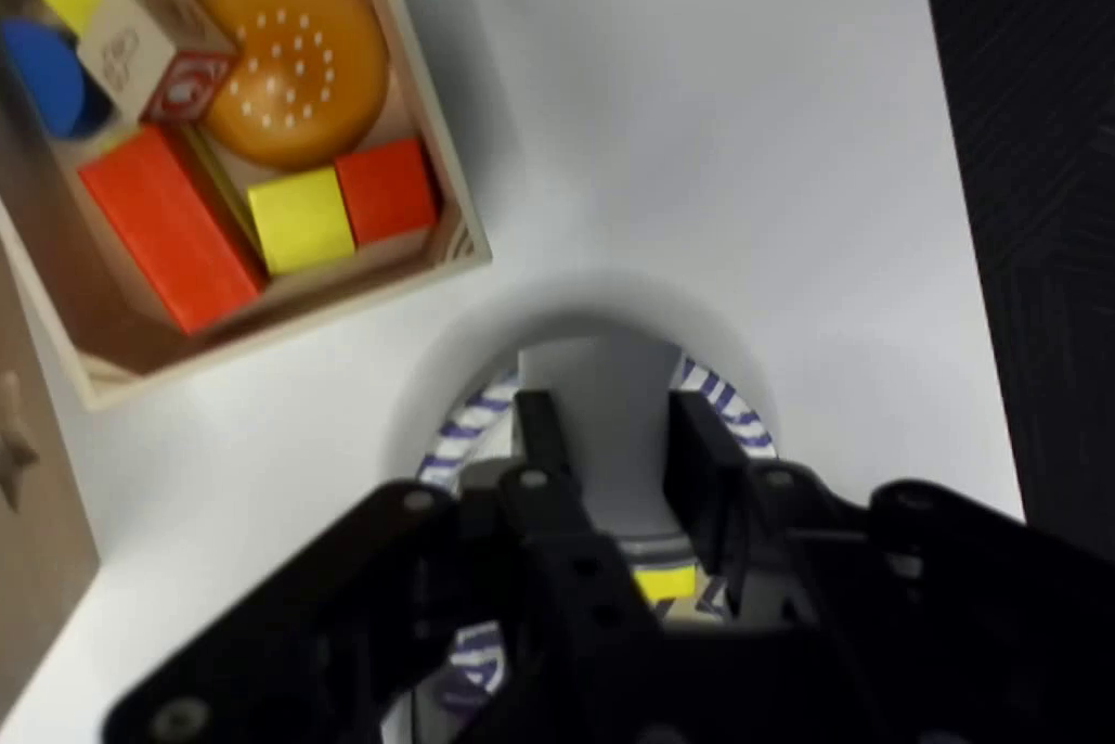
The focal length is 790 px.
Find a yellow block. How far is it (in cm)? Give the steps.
Location: (299, 208)
Endpoints: (288, 176), (313, 265)
Size in the image = √((313 − 288)² + (265 − 176)²) = 92 px
True size ≈ 3.0 cm
Depth = focal length × true size ÷ size in the image = 790 × 3.0 ÷ 92 = 25.8 cm
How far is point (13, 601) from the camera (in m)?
0.24
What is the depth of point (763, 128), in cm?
31.0
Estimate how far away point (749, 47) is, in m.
0.30
